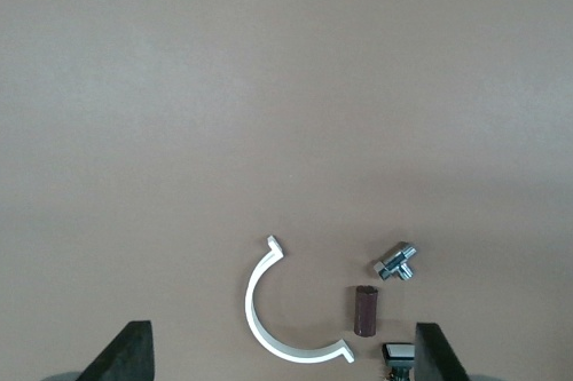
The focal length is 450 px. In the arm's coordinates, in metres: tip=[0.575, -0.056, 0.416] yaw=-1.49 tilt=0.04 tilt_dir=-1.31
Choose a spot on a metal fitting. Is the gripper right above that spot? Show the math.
Metal fitting: pixel (393, 263)
Where the gripper would land: (291, 202)
Gap right in the picture ~ 0.131 m
Gap up in the picture ~ -0.082 m
Picture right, in the arm's axes = (cos(yaw), sin(yaw)) = (cos(-1.49), sin(-1.49)) = (0.081, -0.997)
Picture up, in the arm's axes = (-sin(yaw), cos(yaw)) = (0.997, 0.081)
Move = gap right * picture right + gap up * picture up = 0.131 * (0.081, -0.997) + (-0.082) * (0.997, 0.081) = (-0.071, -0.137) m
Goal = tip + move = (0.575, -0.056) + (-0.071, -0.137) = (0.504, -0.193) m
Length of the move = sqrt((-0.071)**2 + (-0.137)**2) = 0.154 m
Lined up (within 0.02 m)? 0.154 >= 0.02, so no
